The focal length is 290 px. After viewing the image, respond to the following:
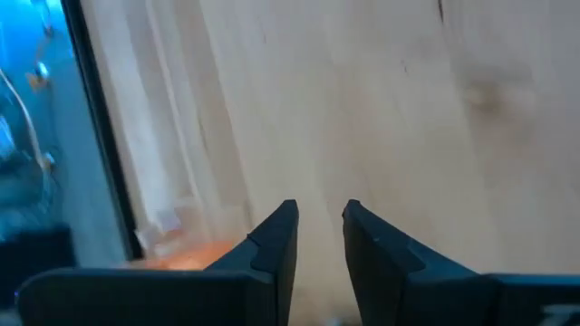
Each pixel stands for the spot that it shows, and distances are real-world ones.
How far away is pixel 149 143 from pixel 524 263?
1.502 ft

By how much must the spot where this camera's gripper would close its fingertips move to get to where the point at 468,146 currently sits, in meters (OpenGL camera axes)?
(0.133, 0.035, -0.127)

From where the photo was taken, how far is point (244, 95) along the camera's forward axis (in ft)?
1.11

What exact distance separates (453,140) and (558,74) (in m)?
0.08

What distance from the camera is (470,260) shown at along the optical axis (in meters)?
0.24

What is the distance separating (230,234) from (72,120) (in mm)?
373

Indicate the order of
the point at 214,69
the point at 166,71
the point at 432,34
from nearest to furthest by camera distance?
the point at 432,34
the point at 214,69
the point at 166,71

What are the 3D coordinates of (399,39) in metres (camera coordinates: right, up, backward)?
(0.093, 0.110, -0.253)

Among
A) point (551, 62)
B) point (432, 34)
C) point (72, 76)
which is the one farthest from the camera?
point (72, 76)

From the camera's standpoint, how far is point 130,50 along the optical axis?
0.43 metres

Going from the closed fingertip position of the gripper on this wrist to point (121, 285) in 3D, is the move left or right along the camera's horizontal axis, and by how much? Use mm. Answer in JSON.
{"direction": "left", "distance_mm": 31}

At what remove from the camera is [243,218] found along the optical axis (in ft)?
1.18

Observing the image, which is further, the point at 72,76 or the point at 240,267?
the point at 72,76

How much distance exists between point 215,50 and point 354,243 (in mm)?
332

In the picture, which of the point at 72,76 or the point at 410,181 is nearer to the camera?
the point at 410,181

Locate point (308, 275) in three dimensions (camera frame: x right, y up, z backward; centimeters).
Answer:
(1.8, -12.1, -32.3)

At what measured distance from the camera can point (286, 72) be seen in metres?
0.31

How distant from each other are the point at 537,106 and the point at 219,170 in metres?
0.32

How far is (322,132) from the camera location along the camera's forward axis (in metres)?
0.30

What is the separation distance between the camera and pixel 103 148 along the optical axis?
47.1cm

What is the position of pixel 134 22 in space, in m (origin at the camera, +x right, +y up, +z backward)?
(-0.229, 0.209, -0.421)

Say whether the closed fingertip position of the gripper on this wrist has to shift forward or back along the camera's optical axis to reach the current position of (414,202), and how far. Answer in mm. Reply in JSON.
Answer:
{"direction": "forward", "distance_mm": 152}

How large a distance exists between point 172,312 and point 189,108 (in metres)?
0.38

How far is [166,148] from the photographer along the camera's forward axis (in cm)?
41.7

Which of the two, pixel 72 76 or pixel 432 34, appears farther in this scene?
pixel 72 76

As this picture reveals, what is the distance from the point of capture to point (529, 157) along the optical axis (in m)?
0.22

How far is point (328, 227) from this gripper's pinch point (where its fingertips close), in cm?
20.3
